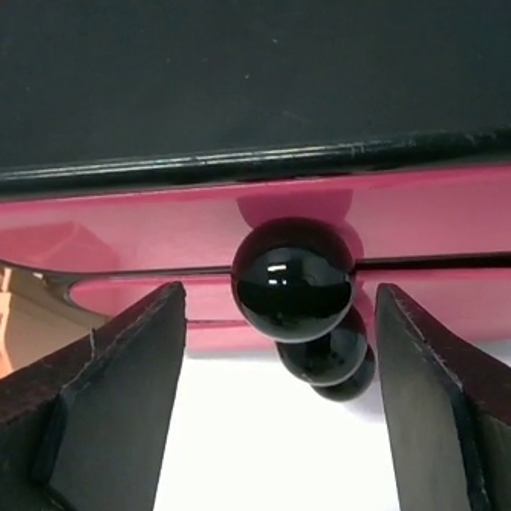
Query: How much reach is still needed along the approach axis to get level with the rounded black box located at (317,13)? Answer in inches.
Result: 1.7 inches
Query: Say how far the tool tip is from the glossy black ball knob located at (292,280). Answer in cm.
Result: 1.5 centimetres
